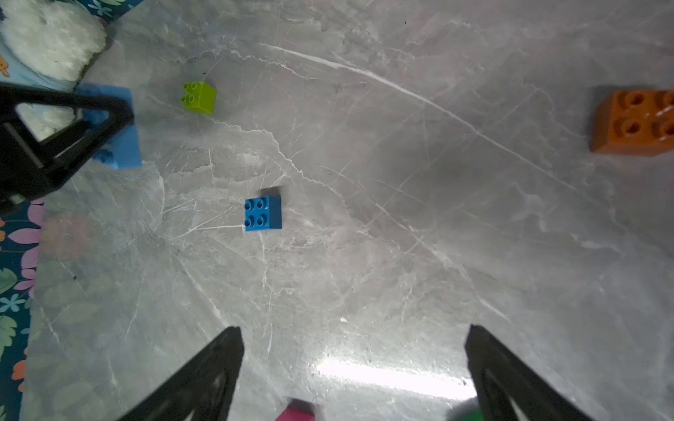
To give the orange brick seen at (621, 132) more sideways clearance from the blue brick seen at (263, 208), which way should the orange brick seen at (621, 132) be slid in the image, right or left? -> Right
Poking the blue brick seen at (263, 208) so it drifts away from the orange brick seen at (621, 132): right or left side, as the camera sees it? -> Right
